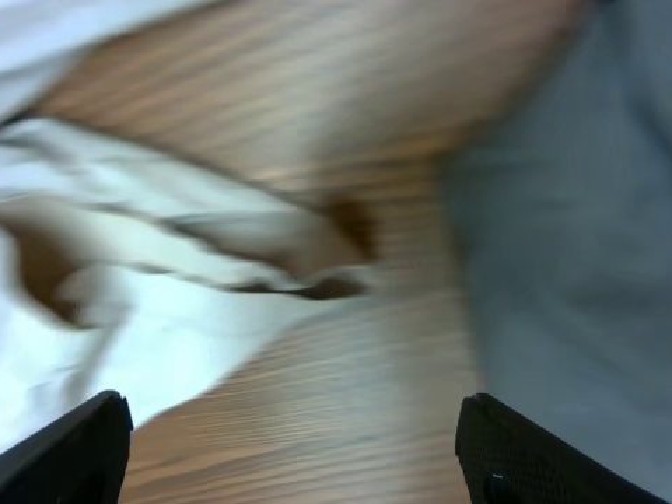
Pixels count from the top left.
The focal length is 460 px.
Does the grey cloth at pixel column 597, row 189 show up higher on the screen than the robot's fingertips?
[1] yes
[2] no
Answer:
1
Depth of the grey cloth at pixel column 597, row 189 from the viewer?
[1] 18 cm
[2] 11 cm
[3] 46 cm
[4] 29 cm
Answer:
1
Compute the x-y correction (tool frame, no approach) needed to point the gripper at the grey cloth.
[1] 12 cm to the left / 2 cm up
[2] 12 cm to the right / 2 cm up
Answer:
2
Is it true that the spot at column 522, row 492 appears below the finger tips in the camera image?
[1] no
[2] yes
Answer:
2
